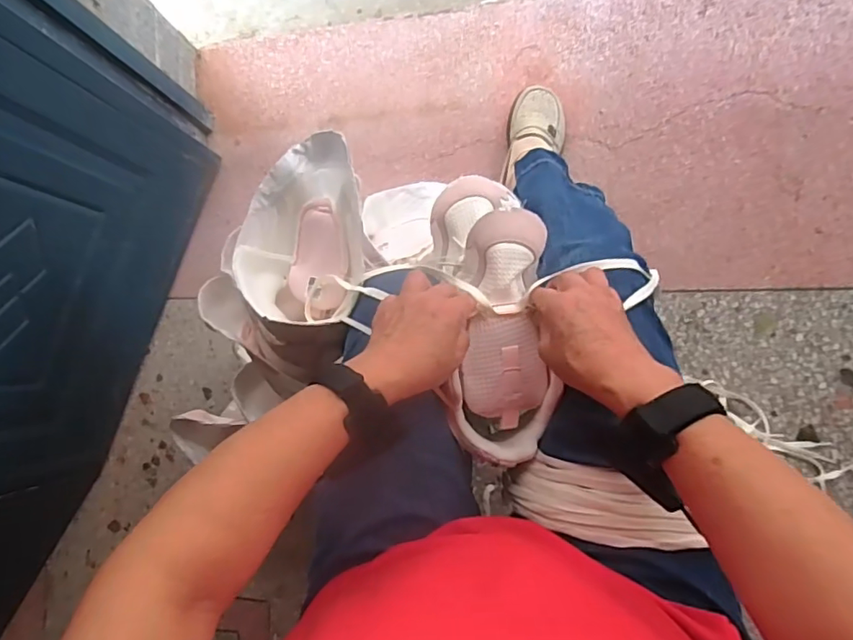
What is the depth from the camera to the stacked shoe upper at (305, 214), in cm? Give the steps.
Opposite edges: (312, 133), (311, 323)
Physical span across the view ≈ 19.9 cm
Span in the image = √((312 − 311)² + (323 − 133)²) = 190 px
Focal length ≈ 540 px
Depth = focal length × physical span / span in the image = 540 × 19.9 / 190 = 56.6 cm
